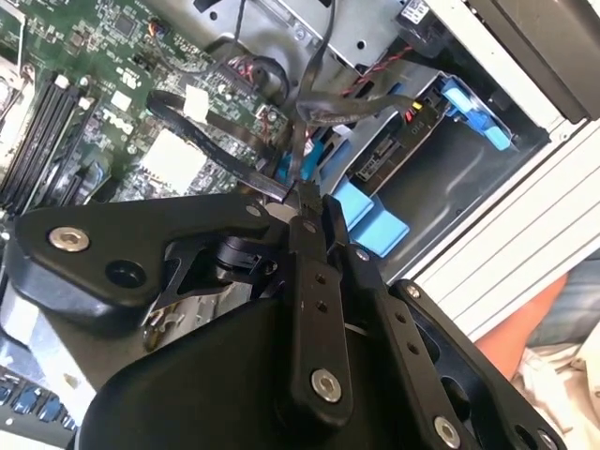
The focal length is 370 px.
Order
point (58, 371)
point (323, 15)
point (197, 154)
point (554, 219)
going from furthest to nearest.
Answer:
point (554, 219) → point (197, 154) → point (323, 15) → point (58, 371)

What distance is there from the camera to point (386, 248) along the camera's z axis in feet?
0.751

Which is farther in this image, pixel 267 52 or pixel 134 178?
pixel 134 178

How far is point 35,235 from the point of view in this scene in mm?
66

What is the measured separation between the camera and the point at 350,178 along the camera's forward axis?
0.210m

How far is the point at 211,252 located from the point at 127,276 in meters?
0.034

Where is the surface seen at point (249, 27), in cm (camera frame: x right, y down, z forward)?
(-4.0, -15.7, 29.4)

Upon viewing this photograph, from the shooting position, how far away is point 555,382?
0.640 metres

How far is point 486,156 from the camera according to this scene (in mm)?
229

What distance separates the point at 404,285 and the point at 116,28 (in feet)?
0.960

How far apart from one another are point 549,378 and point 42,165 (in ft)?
2.647

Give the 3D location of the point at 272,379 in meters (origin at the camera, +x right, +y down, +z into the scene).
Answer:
(-0.005, 0.029, 0.069)

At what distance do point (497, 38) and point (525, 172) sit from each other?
0.072 metres

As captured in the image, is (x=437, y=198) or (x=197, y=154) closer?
(x=437, y=198)

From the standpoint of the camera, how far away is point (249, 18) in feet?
0.955

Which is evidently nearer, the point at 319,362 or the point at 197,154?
the point at 319,362

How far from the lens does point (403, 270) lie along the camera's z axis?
0.759ft

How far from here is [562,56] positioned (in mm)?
165

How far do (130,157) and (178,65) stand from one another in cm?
9.3

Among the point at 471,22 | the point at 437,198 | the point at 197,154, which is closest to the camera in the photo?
the point at 471,22

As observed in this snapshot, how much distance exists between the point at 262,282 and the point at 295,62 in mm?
250

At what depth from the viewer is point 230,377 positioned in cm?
6.6

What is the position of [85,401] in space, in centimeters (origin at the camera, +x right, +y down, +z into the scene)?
(-3.5, 2.9, 6.1)
